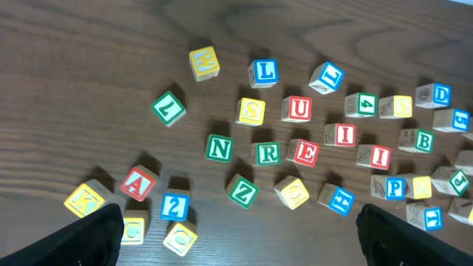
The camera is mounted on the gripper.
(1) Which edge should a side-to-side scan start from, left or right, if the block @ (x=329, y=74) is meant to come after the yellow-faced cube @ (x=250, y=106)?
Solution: left
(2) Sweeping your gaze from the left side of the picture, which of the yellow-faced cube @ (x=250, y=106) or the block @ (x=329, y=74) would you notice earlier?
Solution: the yellow-faced cube
